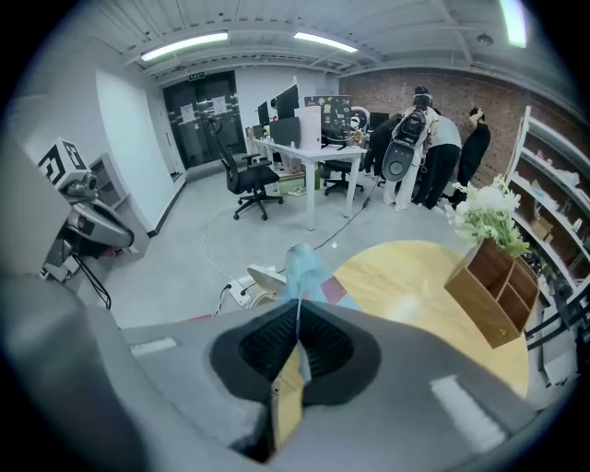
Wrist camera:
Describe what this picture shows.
A fisheye view over a grey gripper shows a round wooden table with white flowers and a wooden compartment box, with desks, chairs and a group of people further back in the room.

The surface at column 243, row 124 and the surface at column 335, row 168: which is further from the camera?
surface at column 243, row 124

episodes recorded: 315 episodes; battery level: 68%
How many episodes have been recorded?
315 episodes have been recorded.

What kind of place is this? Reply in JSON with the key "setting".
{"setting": "office or workshop room"}

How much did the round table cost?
Can't tell from the photo.

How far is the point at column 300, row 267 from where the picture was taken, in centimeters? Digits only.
14

